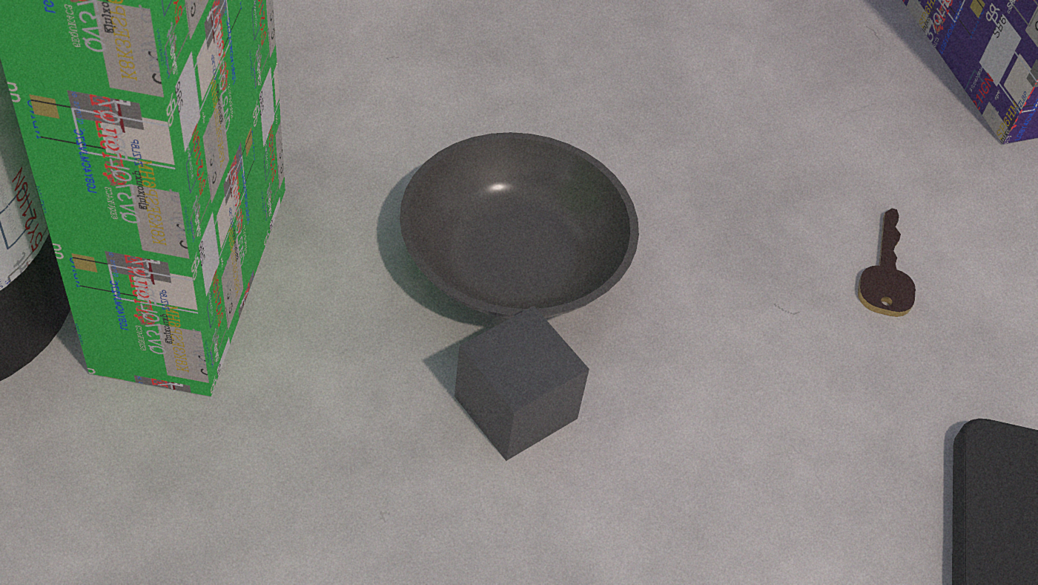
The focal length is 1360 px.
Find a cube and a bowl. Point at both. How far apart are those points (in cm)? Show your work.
Cube: at (520, 381), depth ≈ 41.9 cm
Bowl: at (519, 224), depth ≈ 49.1 cm
Difference across the image ≈ 5.2 cm
Depth difference = 49.1 − 41.9 = 7.2 cm
Distance = √(difference across the image² + depth difference²) = √(5.2² + 7.2²) = 8.9 cm
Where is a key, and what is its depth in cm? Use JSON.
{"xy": [887, 276], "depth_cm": 49.3}
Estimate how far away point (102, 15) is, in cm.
31.5
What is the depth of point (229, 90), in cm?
39.2
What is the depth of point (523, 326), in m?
0.432
